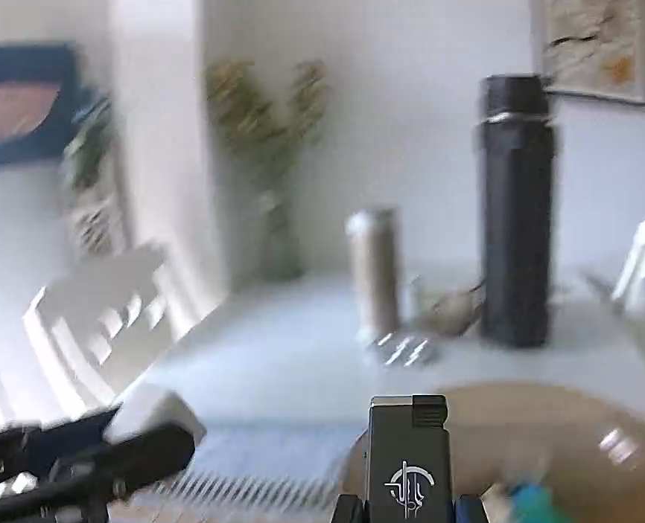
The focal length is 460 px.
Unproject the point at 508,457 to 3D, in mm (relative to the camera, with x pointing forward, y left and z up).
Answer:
(355, -164, -170)

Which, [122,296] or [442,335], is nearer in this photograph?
[442,335]

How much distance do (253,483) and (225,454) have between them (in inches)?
2.48

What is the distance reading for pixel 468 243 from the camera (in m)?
1.014

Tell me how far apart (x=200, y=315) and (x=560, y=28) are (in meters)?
1.038

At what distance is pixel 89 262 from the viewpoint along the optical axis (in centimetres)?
121.9

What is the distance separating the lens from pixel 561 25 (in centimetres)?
82.6

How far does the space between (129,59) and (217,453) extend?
0.907 meters

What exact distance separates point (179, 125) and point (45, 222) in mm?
498

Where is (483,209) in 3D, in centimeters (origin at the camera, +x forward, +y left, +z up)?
(60.5, -21.6, 7.9)

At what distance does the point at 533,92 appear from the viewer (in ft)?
1.715

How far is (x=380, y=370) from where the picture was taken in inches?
23.26

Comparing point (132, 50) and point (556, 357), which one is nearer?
point (556, 357)

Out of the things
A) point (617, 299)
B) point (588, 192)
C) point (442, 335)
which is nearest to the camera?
point (442, 335)

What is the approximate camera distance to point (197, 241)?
1007 millimetres

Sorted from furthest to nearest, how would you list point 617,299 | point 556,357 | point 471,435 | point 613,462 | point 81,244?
point 81,244, point 617,299, point 556,357, point 471,435, point 613,462

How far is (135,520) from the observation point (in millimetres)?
367

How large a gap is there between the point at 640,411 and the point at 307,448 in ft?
1.271

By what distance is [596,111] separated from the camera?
870 mm

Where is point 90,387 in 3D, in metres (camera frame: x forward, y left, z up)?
(0.733, 0.425, -0.194)

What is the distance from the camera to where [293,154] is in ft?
3.425

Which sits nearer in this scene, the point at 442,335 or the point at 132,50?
the point at 442,335

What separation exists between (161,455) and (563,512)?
331mm
